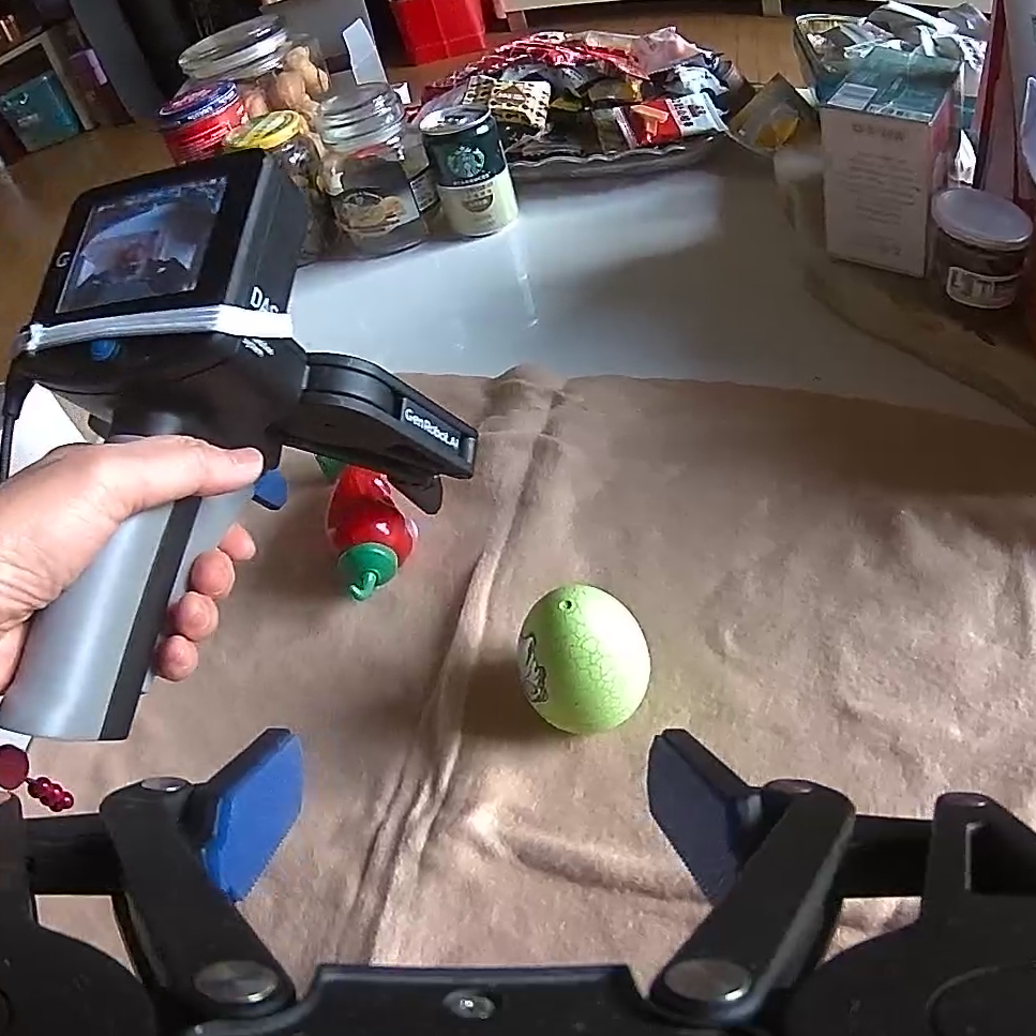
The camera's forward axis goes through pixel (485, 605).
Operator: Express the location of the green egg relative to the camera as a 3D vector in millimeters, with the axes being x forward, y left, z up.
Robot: (265, -36, -30)
